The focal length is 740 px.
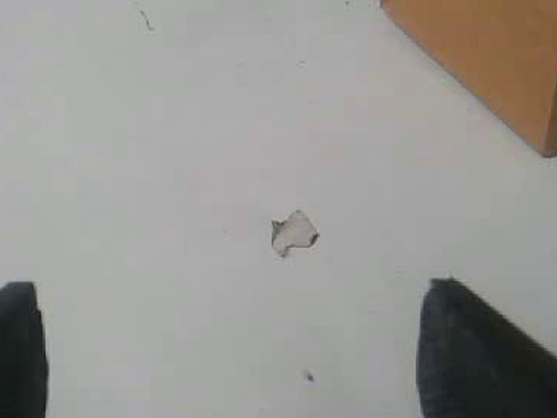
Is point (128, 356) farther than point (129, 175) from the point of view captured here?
No

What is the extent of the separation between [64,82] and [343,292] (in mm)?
227

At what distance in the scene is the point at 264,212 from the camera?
34.0cm

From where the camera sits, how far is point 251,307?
12.01 inches

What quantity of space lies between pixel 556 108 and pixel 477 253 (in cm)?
7.1

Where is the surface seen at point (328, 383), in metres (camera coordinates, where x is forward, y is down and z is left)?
(0.279, 0.062, -0.018)

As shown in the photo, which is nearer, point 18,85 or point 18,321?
point 18,321

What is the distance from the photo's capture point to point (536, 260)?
1.007ft

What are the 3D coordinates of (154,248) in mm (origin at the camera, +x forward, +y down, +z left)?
(333, 18, 56)

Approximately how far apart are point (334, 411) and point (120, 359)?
0.085 meters

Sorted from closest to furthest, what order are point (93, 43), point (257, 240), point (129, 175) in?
point (257, 240), point (129, 175), point (93, 43)

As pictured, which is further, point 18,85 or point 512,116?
point 18,85

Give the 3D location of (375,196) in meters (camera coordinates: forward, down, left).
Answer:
(0.340, -0.006, -0.043)

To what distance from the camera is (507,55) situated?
0.337 m

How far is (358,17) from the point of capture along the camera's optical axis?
44.2cm

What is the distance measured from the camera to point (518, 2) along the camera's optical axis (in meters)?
0.313

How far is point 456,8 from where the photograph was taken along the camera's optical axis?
361 millimetres

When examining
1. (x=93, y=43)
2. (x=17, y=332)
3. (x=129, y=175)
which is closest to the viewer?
(x=17, y=332)

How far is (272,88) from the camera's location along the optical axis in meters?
0.405

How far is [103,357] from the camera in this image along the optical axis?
29.6 cm

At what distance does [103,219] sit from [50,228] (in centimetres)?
2.6

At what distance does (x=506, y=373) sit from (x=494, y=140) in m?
0.279

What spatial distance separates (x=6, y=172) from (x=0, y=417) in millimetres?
305
